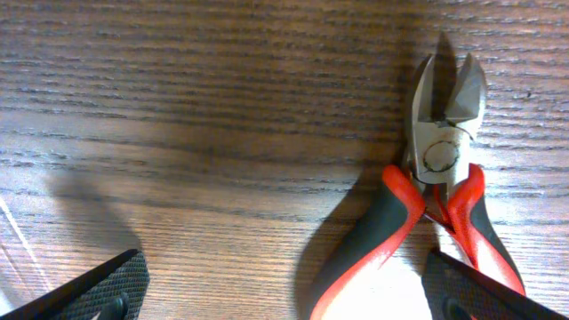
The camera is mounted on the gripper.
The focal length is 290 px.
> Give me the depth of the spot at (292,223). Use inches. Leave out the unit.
3.6
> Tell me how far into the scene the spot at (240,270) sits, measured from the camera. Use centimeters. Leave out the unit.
10.1
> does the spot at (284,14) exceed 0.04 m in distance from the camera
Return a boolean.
true
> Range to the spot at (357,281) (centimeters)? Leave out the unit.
8.8
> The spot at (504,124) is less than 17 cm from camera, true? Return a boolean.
true
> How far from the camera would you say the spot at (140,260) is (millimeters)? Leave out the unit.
92
